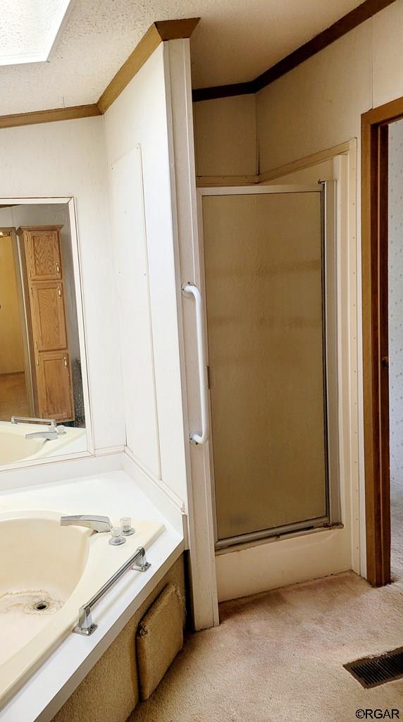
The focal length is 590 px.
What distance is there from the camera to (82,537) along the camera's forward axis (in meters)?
2.14

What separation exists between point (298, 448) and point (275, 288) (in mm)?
667

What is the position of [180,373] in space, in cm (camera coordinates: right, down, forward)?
(-7, 4, 203)

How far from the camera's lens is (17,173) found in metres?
2.51

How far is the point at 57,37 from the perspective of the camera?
176 centimetres

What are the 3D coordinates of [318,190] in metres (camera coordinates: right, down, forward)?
(0.46, -0.68, 2.34)

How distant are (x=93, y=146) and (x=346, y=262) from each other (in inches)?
47.9

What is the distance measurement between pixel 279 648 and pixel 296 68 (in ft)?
7.52

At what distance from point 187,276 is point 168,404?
1.59ft

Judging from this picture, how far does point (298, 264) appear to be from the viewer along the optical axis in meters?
2.37

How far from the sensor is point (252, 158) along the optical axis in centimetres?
293

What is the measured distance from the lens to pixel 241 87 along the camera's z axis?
9.19ft

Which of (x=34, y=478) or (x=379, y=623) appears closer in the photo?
(x=379, y=623)

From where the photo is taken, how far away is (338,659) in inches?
76.9

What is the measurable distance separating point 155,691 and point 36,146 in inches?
84.0

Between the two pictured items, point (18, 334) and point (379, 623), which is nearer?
point (379, 623)

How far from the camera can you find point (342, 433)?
245 centimetres

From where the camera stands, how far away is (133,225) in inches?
92.9

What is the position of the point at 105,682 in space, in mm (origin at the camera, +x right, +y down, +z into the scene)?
(-262, 875, 1606)

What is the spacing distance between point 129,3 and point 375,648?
7.08 ft

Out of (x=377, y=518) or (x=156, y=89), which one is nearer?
(x=156, y=89)
